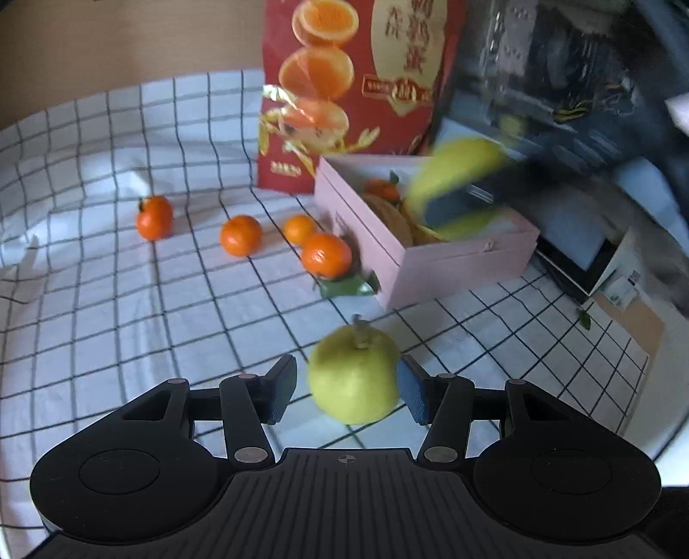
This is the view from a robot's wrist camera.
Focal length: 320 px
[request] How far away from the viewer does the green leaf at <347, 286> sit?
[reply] It's about 0.278 metres away.
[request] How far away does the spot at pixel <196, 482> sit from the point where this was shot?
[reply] The spot at pixel <196, 482> sits about 0.050 metres away.
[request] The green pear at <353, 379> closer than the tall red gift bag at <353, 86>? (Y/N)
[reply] Y
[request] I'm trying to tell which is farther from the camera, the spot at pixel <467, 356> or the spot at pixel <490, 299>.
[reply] The spot at pixel <490, 299> is further away.
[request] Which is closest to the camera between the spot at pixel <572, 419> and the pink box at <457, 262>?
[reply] The spot at pixel <572, 419>, I think.
